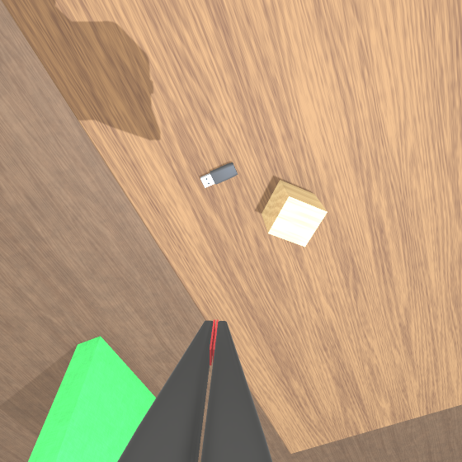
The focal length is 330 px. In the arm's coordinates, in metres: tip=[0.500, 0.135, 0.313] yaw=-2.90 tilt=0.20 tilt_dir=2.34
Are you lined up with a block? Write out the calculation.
Block: pixel (293, 214)
Where the gripper would land: (210, 165)
Offset right in the image ≈ 0.083 m
Offset up in the image ≈ -0.037 m
Image right, in the arm's axes = (cos(yaw), sin(yaw)) = (cos(-2.90), sin(-2.90)) = (-0.971, -0.239)
Image up, in the arm's axes = (-sin(yaw), cos(yaw)) = (0.239, -0.971)
Move = offset right × image right + offset up × image up = 0.083 × (-0.971, -0.239) + (-0.037) × (0.239, -0.971) = (-0.089, 0.016) m
Goal = tip + move = (0.500, 0.135) + (-0.089, 0.016) = (0.411, 0.151) m
Length of the move = √((-0.089)² + 0.016²) = 0.090 m
Lined up (within 0.02 m)? 0.090 ≥ 0.02, so no
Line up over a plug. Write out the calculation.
Plug: pixel (219, 175)
Where the gripper would land: (210, 165)
Offset right in the image ≈ 0.009 m
Offset up in the image ≈ -0.008 m
Image right, in the arm's axes = (cos(yaw), sin(yaw)) = (cos(-2.90), sin(-2.90)) = (-0.971, -0.239)
Image up, in the arm's axes = (-sin(yaw), cos(yaw)) = (0.239, -0.971)
Move = offset right × image right + offset up × image up = 0.009 × (-0.971, -0.239) + (-0.008) × (0.239, -0.971) = (-0.011, 0.006) m
Goal = tip + move = (0.500, 0.135) + (-0.011, 0.006) = (0.489, 0.141) m
Length of the move = √((-0.011)² + 0.006²) = 0.013 m
Lined up to begin with (within 0.02 m)? 0.013 < 0.02, so yes
